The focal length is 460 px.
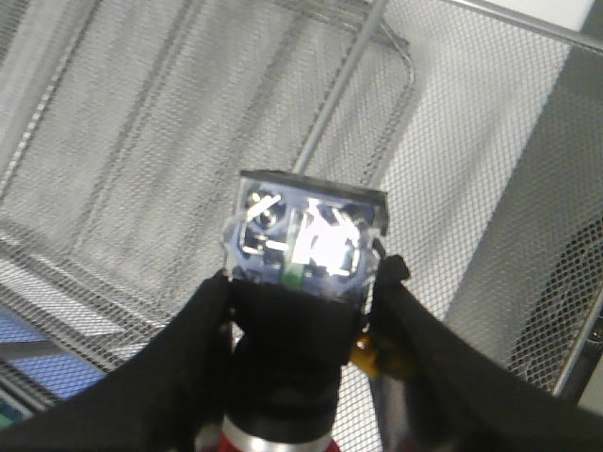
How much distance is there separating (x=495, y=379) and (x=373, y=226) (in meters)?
0.04

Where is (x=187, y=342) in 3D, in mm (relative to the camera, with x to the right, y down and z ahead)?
(-21, 25, 85)

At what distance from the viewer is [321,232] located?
0.344 ft

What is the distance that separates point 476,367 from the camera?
7.5 centimetres

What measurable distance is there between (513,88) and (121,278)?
0.34m

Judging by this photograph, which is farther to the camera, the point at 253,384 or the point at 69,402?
the point at 253,384

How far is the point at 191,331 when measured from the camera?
0.292ft

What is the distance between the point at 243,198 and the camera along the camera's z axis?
10.9 centimetres

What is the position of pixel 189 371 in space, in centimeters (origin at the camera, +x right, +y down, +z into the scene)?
(-1.9, 2.8, 7.9)

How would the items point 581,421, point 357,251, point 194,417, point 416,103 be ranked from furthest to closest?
1. point 416,103
2. point 357,251
3. point 194,417
4. point 581,421

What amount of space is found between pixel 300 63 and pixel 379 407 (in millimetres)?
314

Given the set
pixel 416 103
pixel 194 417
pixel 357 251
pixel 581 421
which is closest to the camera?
pixel 581 421

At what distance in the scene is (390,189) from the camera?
1.216 feet

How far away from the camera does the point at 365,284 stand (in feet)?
0.34

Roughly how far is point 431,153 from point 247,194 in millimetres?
283

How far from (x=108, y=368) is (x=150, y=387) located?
0.22m

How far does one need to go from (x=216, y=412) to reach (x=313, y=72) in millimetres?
316

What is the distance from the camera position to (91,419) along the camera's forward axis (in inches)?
2.40

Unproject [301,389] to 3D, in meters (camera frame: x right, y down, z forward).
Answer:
(0.000, 0.042, 0.106)

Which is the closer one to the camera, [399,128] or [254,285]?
[254,285]

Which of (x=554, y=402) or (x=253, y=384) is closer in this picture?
(x=554, y=402)

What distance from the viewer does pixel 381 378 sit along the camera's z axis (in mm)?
107

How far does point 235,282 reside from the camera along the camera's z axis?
111 millimetres
